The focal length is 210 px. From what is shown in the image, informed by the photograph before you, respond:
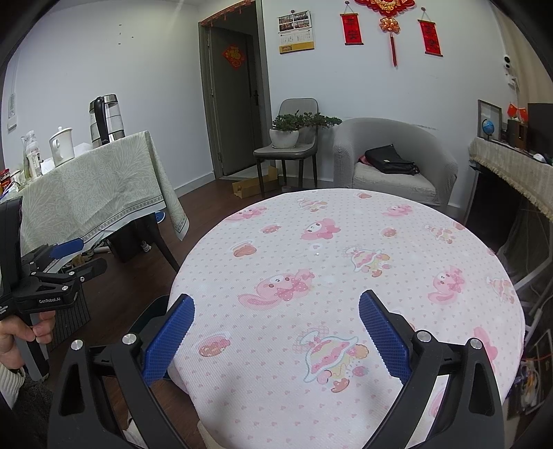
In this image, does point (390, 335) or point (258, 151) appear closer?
point (390, 335)

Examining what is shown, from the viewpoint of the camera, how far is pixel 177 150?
75.81 inches

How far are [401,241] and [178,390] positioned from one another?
752 millimetres

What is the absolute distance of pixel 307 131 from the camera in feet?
4.922

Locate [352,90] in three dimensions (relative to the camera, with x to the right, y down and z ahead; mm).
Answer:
(579, -1082, 1275)

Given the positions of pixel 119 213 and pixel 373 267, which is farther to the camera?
pixel 119 213

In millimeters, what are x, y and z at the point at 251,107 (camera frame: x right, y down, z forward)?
(-332, -1714, 2525)

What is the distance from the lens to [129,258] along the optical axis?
3.801 ft

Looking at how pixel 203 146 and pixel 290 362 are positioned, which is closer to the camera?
pixel 290 362

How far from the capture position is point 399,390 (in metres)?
0.108

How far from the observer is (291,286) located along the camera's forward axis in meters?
0.222

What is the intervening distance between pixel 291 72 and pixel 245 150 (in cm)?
140.7

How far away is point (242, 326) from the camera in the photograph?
182 mm

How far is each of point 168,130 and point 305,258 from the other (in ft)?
7.013

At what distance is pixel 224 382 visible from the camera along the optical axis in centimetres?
13.3

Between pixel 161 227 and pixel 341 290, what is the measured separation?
1.639m

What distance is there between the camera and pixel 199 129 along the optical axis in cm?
207.1
